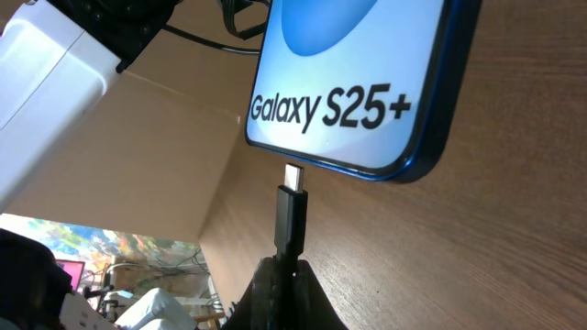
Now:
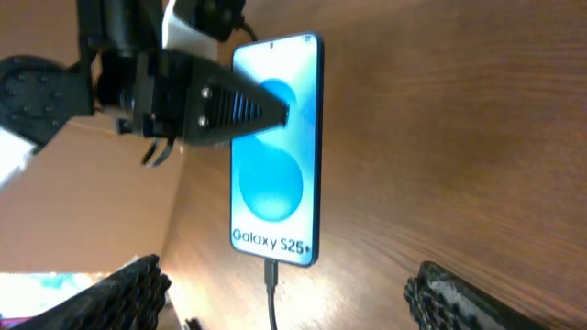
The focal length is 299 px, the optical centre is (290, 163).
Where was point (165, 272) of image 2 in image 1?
[206, 245]
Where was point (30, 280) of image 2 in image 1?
[64, 225]
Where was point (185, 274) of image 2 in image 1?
[233, 253]
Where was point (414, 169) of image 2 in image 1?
out of view
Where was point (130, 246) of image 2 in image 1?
[174, 212]
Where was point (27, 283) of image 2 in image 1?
[61, 228]
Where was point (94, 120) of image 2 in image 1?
[155, 75]
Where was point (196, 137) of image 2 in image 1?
moved
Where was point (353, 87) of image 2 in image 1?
[518, 67]
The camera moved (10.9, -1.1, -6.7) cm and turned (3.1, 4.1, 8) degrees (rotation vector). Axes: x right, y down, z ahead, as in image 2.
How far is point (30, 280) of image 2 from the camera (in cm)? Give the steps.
In image 1: (64, 225)
Lens distortion: small
Corrected for the turn = (64, 225) rotated by (-3.1, -4.1, -8) degrees = (37, 281)
Disparity in x = 37 − 30 = 7 px, too small to triangulate
Estimated depth ≈ 213.2 cm
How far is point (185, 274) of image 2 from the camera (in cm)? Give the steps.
In image 1: (233, 253)
Lens distortion: small
Corrected for the turn = (233, 253) rotated by (-3.1, -4.1, -8) degrees = (224, 281)
Disparity in x = 224 − 185 = 39 px
Pixels from centre = 224 − 290 = -66 px
Depth = (focal length × move right − pixels from centre × move ahead) ÷ disparity = (299 × 10.9 − (-66) × (-6.7)) ÷ 39 = (3259.1 − 442.2) ÷ 39 = 2816.9 ÷ 39 = 72.2 cm
